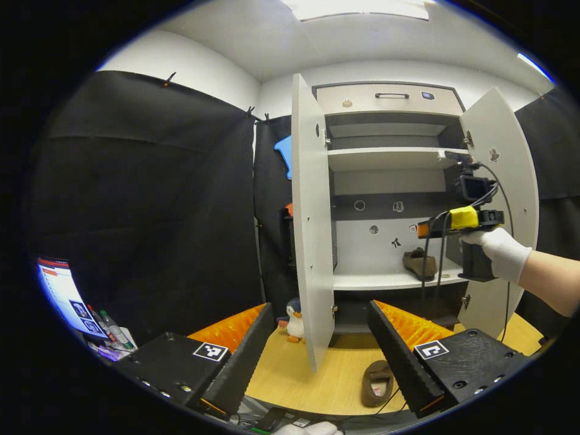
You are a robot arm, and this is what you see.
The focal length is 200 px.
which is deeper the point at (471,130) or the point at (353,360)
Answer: The point at (353,360).
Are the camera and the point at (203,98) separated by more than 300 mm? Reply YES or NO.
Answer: YES.
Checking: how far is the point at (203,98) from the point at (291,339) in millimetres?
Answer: Roughly 1173 mm.
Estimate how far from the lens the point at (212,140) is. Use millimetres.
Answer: Roughly 849 mm.
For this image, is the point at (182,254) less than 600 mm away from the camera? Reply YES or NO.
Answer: NO.
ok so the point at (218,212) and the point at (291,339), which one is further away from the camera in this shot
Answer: The point at (218,212).
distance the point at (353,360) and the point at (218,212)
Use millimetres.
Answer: Roughly 868 mm.
